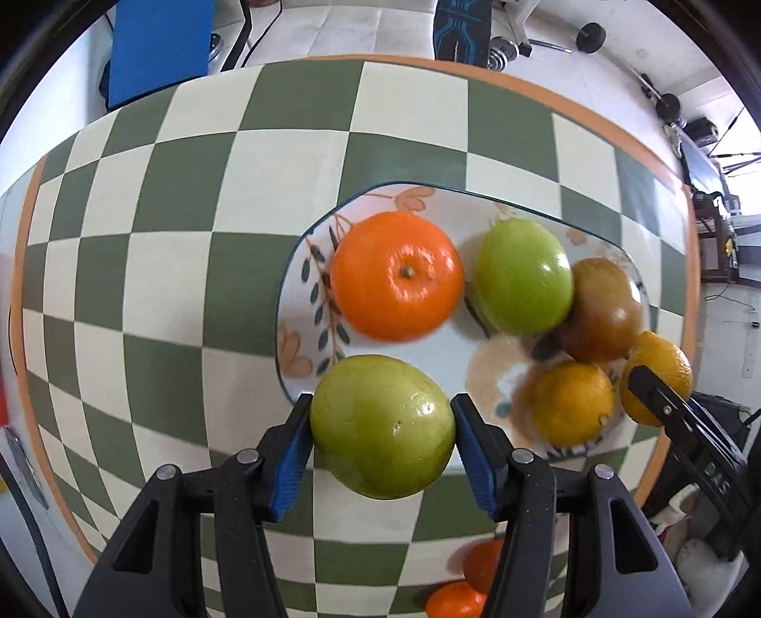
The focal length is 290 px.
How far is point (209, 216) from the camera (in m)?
0.157
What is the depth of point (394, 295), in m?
0.116
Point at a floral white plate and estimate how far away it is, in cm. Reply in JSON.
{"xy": [466, 357], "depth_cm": 17.2}
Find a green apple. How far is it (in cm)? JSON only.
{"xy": [381, 421], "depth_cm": 8.7}
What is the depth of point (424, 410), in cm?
9.3
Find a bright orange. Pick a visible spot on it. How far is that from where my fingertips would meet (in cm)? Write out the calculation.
Where the fingertips would meet: pixel (382, 398), depth: about 13.1 cm
Bright orange: pixel (397, 277), depth: about 11.4 cm
Ahead = object depth - fingertip depth = 11.4 - 13.1 = -1.7 cm
Right of the fingertips: about 0.6 cm
Down from the fingertips: about -5.2 cm
Total distance = sqrt(ahead^2 + right^2 + down^2) = sqrt((-1.7)^2 + 0.6^2 + (-5.2)^2) = 5.5 cm
